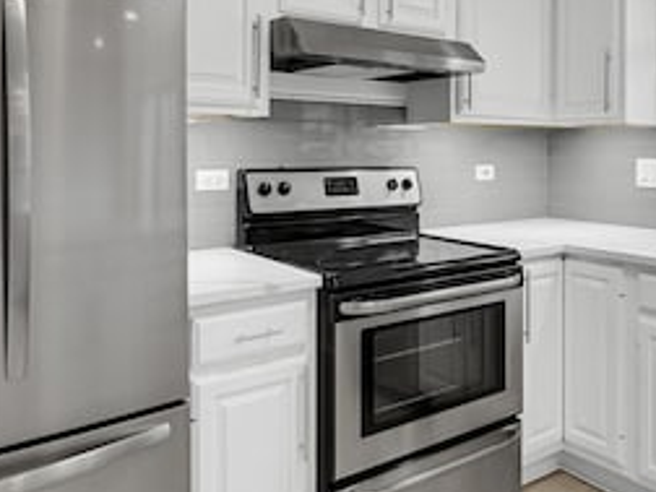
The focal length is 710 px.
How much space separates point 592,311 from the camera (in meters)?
2.72

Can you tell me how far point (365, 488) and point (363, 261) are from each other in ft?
2.26

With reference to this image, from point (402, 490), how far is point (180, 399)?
86 cm

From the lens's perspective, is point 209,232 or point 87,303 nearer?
point 87,303

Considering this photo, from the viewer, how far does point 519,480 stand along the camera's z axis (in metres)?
2.68

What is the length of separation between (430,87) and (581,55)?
76 centimetres

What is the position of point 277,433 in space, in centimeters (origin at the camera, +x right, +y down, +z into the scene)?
(-12, 52, 219)

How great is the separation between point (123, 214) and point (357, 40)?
106 centimetres

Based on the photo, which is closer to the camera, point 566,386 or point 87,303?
point 87,303

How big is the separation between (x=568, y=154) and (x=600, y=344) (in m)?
1.20

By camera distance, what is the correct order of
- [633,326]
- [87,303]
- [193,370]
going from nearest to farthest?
[87,303] → [193,370] → [633,326]

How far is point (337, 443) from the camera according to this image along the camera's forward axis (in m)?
2.25

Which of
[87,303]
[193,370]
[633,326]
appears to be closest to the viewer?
[87,303]

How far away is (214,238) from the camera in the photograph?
2.72 m

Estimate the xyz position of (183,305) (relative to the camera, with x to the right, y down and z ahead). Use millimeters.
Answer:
(-333, 133, 1848)

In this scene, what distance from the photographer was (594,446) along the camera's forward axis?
2.78 meters

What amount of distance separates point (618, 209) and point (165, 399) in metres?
2.34

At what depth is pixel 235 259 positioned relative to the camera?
2.53m

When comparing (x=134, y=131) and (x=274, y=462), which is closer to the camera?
(x=134, y=131)

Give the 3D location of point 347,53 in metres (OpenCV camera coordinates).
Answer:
(0.07, -0.64, 2.31)

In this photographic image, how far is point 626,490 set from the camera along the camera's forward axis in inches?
108

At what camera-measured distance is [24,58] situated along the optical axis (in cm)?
157

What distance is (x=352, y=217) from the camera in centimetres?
292
